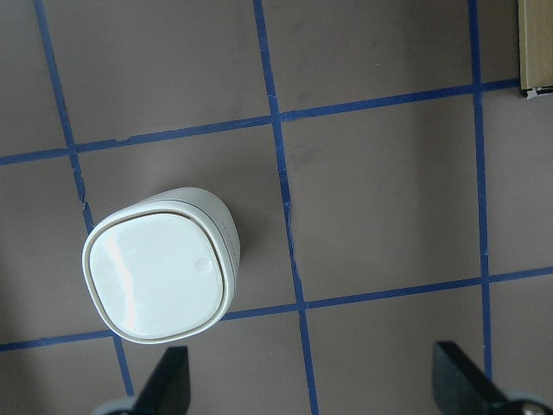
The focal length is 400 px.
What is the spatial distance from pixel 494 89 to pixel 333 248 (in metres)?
0.27

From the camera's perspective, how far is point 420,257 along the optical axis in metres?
0.50

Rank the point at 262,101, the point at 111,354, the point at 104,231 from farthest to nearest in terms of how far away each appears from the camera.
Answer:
the point at 111,354 > the point at 262,101 > the point at 104,231

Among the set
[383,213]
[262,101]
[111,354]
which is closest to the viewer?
[262,101]

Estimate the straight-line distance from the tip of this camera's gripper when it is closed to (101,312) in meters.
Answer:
0.27

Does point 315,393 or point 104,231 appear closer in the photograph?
point 104,231

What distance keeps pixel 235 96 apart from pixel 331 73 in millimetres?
113

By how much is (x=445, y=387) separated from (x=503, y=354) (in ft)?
1.60

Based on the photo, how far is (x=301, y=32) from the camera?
447mm

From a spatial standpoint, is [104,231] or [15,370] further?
[15,370]

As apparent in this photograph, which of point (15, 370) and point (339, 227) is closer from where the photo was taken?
point (339, 227)

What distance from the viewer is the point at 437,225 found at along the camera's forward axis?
0.50 meters

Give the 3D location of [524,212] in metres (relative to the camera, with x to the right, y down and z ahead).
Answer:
(0.300, 0.009, 0.493)

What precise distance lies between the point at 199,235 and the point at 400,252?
0.27 m

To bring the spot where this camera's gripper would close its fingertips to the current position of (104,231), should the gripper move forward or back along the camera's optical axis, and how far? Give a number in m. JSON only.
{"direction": "forward", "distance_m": 0.191}

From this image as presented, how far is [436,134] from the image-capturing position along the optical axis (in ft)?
1.55

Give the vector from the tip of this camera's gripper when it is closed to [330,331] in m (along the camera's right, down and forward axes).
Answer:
(0.053, 0.106, 0.363)

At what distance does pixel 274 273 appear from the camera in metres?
0.51

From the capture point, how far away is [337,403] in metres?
0.55

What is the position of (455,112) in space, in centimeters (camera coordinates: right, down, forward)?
(20.4, -10.8, 46.8)

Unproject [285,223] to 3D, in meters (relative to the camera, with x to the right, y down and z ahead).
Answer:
(0.005, 0.023, 0.492)

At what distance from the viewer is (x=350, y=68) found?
1.497 ft

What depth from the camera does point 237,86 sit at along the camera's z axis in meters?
0.46

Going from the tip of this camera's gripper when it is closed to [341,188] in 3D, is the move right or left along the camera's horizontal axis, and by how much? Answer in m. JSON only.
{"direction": "right", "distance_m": 0.062}

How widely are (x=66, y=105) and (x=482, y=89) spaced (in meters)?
0.48

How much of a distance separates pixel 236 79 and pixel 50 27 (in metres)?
0.21

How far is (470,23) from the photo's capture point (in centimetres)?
44.8
